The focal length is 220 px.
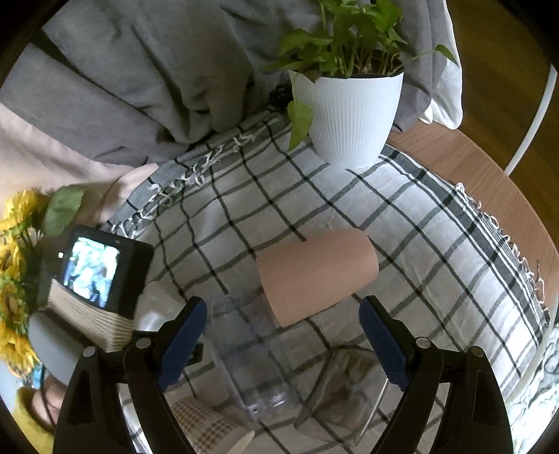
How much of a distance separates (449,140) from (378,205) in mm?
245

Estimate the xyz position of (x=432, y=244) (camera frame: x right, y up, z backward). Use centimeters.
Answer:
(18.8, -0.6, -22.2)

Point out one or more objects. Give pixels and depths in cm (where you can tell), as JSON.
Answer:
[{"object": "clear cup", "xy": [252, 356]}, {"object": "tan cup", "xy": [316, 276], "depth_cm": 17.9}]

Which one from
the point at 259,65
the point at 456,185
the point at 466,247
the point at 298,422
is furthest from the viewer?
the point at 259,65

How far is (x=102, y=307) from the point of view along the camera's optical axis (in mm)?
97

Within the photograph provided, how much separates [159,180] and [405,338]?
397mm

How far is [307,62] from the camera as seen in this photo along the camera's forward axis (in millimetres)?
146

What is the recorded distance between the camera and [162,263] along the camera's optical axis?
0.296 m

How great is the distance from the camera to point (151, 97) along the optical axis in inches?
8.40

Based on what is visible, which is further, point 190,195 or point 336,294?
point 190,195

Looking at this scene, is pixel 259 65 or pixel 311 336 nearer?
pixel 311 336

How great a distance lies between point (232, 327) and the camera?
0.774ft

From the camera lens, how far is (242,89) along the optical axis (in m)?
0.262

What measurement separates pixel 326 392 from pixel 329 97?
0.306 meters

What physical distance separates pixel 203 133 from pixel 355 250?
0.318 metres

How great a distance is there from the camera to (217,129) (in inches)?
12.84

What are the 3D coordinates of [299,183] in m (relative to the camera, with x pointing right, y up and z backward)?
(0.024, 0.081, -0.301)

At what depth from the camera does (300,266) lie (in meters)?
0.181
